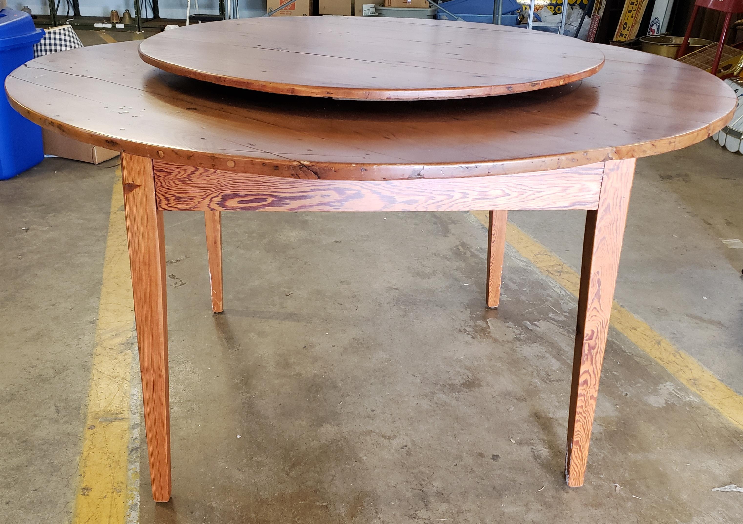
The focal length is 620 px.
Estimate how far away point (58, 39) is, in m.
3.572
